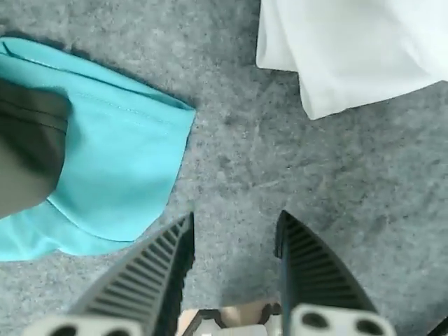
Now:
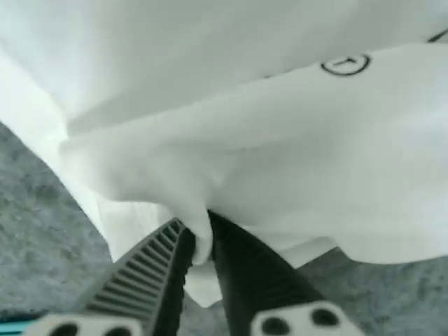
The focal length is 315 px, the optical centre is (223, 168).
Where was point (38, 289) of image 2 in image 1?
[160, 49]
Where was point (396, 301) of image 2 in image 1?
[409, 201]
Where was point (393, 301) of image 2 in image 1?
[407, 200]
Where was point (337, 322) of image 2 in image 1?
on the gripper
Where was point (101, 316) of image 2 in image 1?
on the gripper
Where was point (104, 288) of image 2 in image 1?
on the gripper
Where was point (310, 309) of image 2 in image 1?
on the gripper
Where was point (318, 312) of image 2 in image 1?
on the gripper
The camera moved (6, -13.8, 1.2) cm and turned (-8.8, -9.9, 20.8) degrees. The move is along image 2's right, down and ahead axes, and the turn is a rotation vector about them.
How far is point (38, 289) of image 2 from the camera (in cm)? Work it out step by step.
Same point in image 1: (160, 49)
Lens distortion: small
Corrected for the turn = (160, 49) rotated by (8.8, 9.9, -20.8) degrees = (164, 18)
Shift in y = 18 - 289 = -271 px
Pixels from centre = 18 - 168 = -150 px
Depth = (focal length * move down - pixels from centre * move ahead) / shift = (315 * (-13.8) - (-150) * 1.2) / (-271) = (-4347 - (-180)) / (-271) = -4167 / (-271) = 15.4 cm
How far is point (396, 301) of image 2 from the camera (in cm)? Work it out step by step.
Same point in image 1: (409, 201)
Lens distortion: small
Corrected for the turn = (409, 201) rotated by (8.8, 9.9, -20.8) degrees = (484, 66)
Shift in y = 66 - 301 = -235 px
Pixels from centre = 66 - 168 = -102 px
Depth = (focal length * move down - pixels from centre * move ahead) / shift = (315 * (-13.8) - (-102) * 1.2) / (-235) = (-4347 - (-122.4)) / (-235) = -4224.6 / (-235) = 18.0 cm
